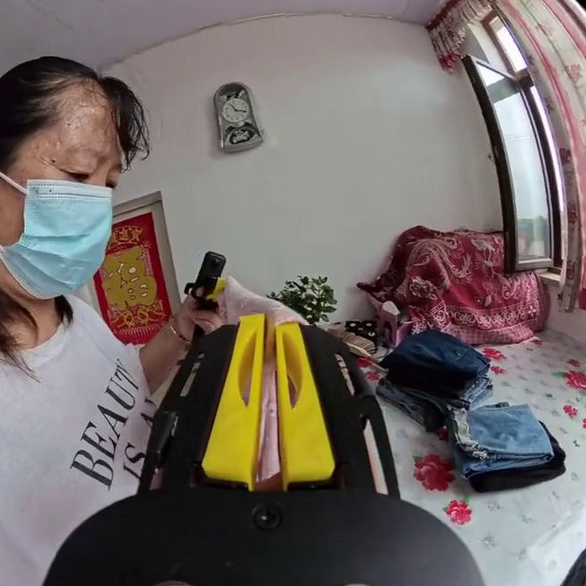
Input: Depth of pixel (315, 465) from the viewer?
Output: 0.06 m from the camera.
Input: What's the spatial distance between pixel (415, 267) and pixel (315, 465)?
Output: About 1.69 m.
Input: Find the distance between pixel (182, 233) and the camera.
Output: That's 1.86 m.
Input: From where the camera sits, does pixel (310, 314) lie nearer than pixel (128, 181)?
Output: yes
